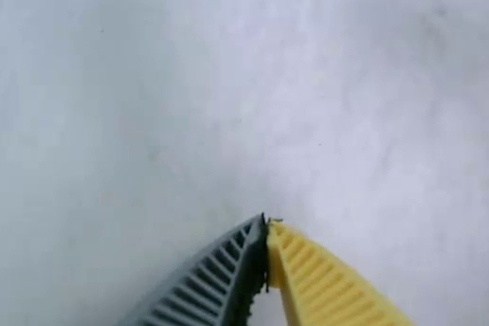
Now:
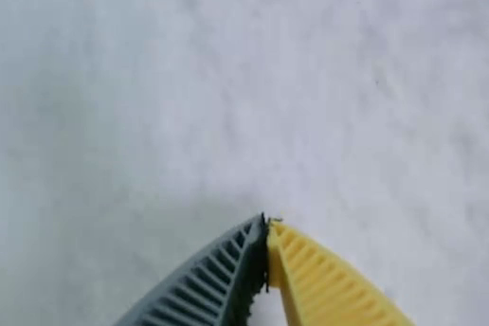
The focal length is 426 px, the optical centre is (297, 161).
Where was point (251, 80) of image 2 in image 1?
[470, 78]
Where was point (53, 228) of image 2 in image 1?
[225, 145]
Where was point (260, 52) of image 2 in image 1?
[488, 54]
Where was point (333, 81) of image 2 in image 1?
out of view
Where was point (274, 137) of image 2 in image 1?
[473, 144]
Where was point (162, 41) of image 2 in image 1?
[391, 6]
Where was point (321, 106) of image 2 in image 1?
out of view
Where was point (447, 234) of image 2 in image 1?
out of view
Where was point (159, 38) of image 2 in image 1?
[390, 2]
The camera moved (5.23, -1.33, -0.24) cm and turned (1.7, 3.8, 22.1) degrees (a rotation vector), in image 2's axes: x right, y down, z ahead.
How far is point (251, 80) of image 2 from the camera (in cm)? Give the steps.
Match in image 1: (470, 78)
Lens distortion: small
Corrected for the turn = (470, 78) rotated by (-1.7, -3.8, -22.1) degrees = (398, 40)
Shift in x = 398 - 251 = 147 px
Pixels from centre = 398 - 297 = 101 px
Depth = (focal length * move right - pixels from centre * move ahead) / shift = (426 * 5.23 - 101 * (-0.24)) / 147 = (2227.98 - (-24.24)) / 147 = 2252.22 / 147 = 15.3 cm
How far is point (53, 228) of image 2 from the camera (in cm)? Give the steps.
Match in image 1: (225, 145)
Lens distortion: small
Corrected for the turn = (225, 145) rotated by (-1.7, -3.8, -22.1) degrees = (198, 191)
Shift in x = 198 - 53 = 145 px
Pixels from centre = 198 - 297 = -99 px
Depth = (focal length * move right - pixels from centre * move ahead) / shift = (426 * 5.23 - (-99) * (-0.24)) / 145 = (2227.98 - 23.76) / 145 = 2204.22 / 145 = 15.2 cm
